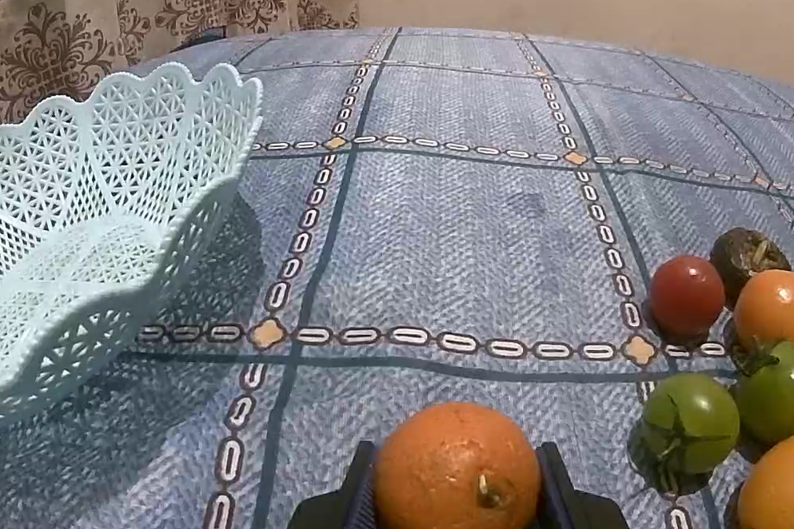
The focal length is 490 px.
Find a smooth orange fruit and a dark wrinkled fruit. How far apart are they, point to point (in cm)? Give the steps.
Smooth orange fruit: at (456, 472), depth ≈ 9.7 cm
Dark wrinkled fruit: at (740, 252), depth ≈ 17.8 cm
Difference across the image ≈ 13.4 cm
Depth difference = 17.8 - 9.7 = 8.1 cm
Straight-line distance = sqrt(difference across the image^2 + depth difference^2) = sqrt(13.4^2 + 8.1^2) = 15.7 cm
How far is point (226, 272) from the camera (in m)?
0.175
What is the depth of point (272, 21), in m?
0.570
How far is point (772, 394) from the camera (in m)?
0.127
